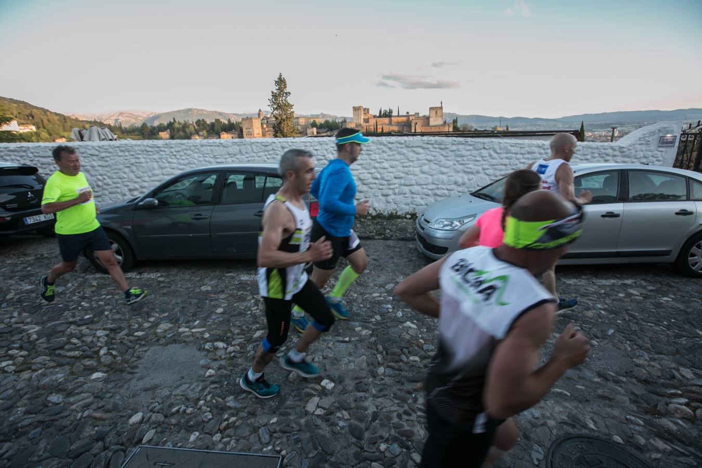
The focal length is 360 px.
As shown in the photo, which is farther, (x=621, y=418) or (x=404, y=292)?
(x=621, y=418)

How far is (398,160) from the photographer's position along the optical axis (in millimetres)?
8562

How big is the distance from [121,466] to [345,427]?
58.4 inches

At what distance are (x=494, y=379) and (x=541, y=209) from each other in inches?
21.5

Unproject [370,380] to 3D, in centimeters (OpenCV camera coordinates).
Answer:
(17, 126, 305)

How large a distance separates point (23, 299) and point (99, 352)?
2.18m

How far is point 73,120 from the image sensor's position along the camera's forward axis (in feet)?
202

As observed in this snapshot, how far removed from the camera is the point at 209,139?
29.3 feet

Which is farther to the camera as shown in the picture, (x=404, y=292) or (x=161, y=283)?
(x=161, y=283)

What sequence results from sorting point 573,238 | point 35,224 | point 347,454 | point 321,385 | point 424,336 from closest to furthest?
point 573,238 → point 347,454 → point 321,385 → point 424,336 → point 35,224

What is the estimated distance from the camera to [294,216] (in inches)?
96.0

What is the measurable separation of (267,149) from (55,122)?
212 feet

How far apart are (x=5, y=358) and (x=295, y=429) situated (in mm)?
3138

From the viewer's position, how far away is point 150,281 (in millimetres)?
5168

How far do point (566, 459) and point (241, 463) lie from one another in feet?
6.87

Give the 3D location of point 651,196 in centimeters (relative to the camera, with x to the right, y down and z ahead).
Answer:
(412, -52, 487)

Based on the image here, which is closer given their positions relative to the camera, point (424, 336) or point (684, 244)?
point (424, 336)

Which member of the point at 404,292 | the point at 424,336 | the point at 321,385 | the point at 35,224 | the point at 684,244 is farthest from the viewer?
the point at 35,224

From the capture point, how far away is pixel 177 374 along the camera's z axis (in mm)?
3197

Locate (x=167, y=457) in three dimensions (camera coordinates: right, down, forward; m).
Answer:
(-1.21, 1.48, 2.35)

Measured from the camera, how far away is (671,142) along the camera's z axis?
7.60 metres

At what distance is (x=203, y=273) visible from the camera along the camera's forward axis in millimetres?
5410

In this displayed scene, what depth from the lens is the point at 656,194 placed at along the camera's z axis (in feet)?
16.0
